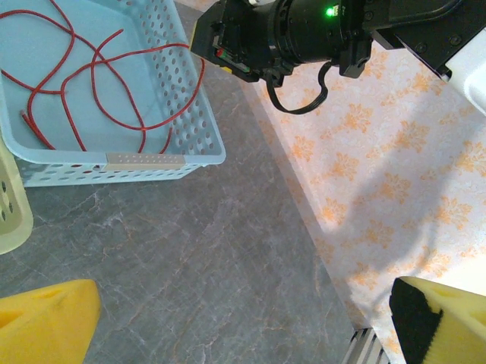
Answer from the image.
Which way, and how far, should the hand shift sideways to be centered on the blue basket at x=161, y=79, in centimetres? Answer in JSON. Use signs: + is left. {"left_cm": 11.2}
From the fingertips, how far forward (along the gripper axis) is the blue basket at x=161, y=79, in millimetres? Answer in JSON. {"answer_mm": 352}
